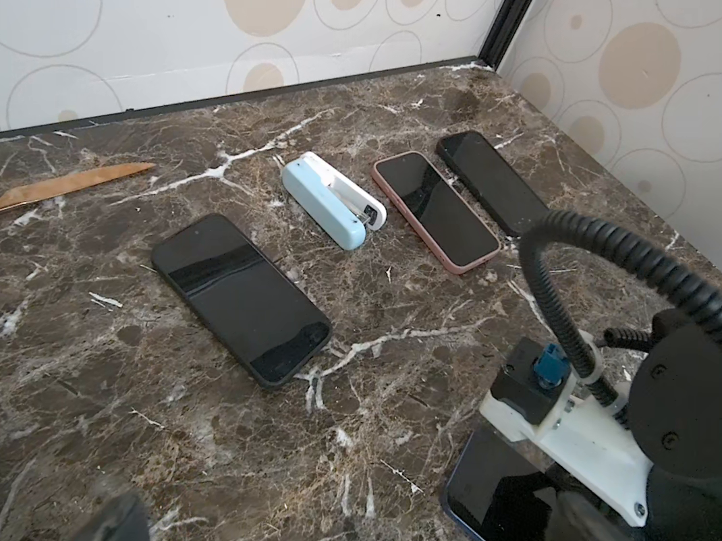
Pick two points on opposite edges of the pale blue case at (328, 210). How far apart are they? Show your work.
Physical size ≈ 10.5 cm
Edges: (286, 165), (360, 244)
Size in the image = √((360 − 286)² + (244 − 165)²) = 108 px
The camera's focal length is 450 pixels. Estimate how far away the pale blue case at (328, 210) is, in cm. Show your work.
Depth = focal length × physical size ÷ size in the image = 450 × 10.5 ÷ 108 = 43.8 cm
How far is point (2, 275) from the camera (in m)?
0.334
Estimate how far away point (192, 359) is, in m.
0.332
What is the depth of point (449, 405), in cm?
36.0
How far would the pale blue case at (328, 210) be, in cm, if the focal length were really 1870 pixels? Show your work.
Depth = focal length × physical size ÷ size in the image = 1870 × 10.5 ÷ 108 = 181.8 cm
